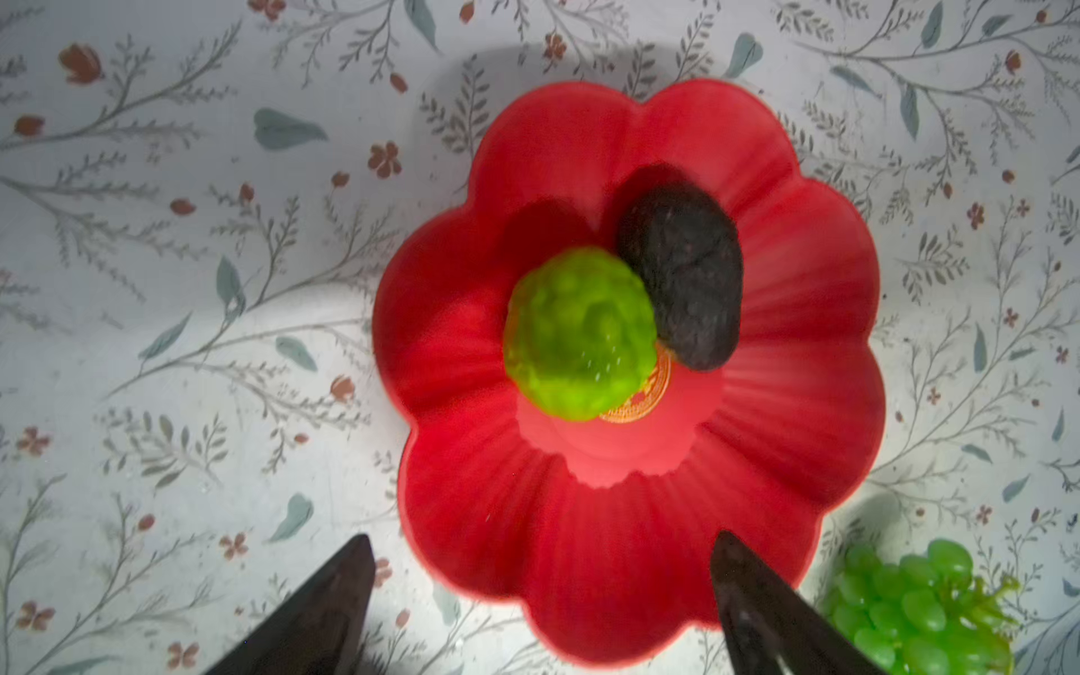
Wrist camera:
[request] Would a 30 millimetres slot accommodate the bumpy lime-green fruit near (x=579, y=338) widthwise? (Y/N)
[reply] N
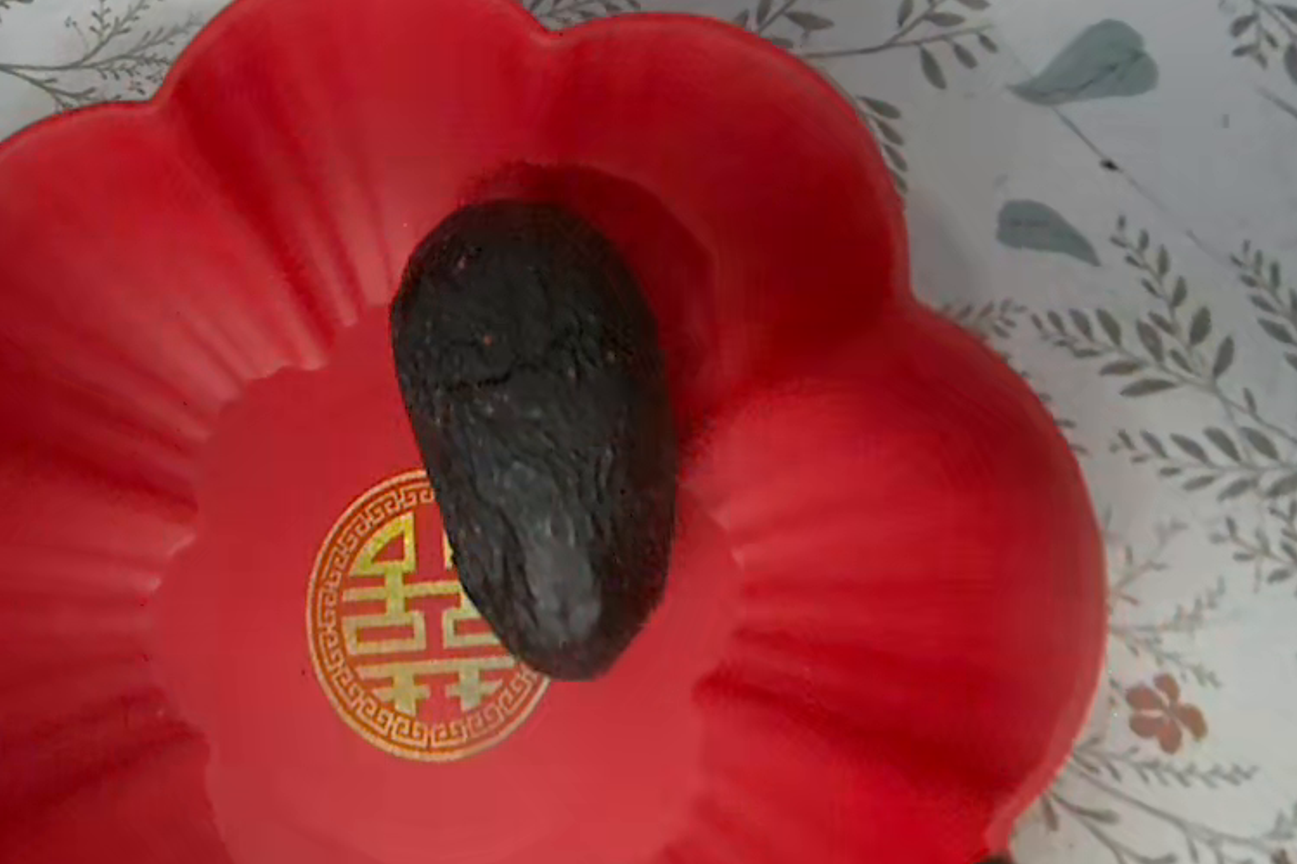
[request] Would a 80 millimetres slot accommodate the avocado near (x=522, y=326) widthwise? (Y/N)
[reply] Y
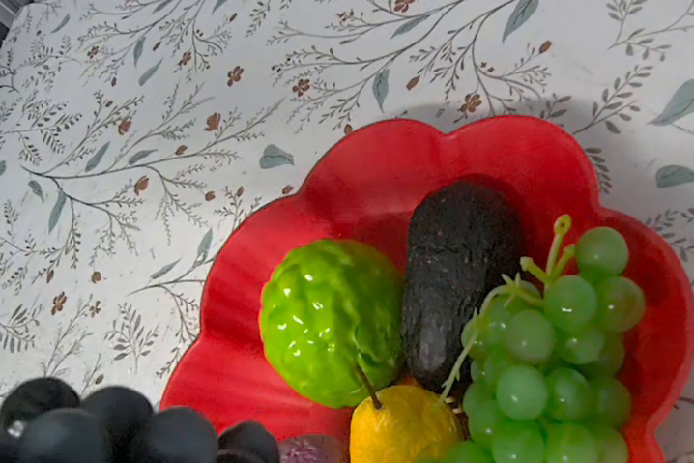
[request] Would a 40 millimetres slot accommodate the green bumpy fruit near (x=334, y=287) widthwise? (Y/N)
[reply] N
